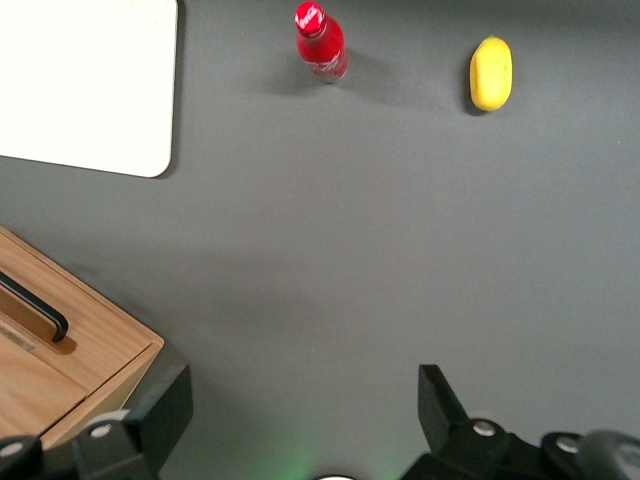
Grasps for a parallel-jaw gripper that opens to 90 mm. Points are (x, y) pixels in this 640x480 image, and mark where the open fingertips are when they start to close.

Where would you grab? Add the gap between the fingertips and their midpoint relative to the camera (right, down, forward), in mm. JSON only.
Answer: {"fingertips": [[451, 78], [521, 74]], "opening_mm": 87, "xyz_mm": [207, -209, 489]}

